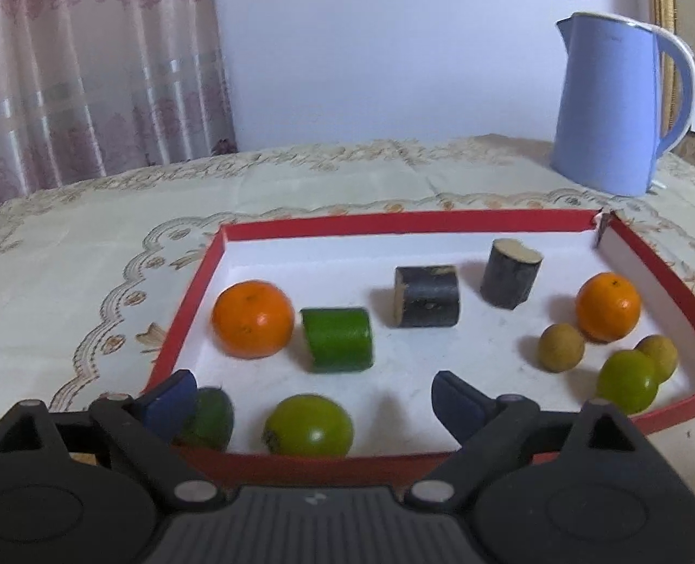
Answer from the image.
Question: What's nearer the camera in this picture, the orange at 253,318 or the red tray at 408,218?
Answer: orange

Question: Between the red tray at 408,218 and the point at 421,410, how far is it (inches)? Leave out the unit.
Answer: 5.9

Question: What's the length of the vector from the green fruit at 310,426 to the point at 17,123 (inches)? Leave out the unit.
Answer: 34.0

